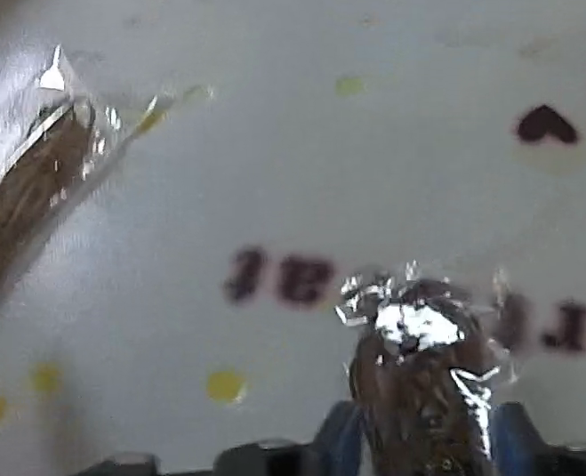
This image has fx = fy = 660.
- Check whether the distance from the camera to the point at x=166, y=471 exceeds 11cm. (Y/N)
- Y
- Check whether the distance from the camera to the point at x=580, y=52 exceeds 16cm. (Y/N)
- Y
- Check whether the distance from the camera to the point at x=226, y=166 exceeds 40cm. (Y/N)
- N
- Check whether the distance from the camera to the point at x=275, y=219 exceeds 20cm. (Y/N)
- Y
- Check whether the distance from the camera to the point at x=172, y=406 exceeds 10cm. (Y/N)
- Y
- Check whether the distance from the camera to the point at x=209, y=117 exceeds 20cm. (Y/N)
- Y
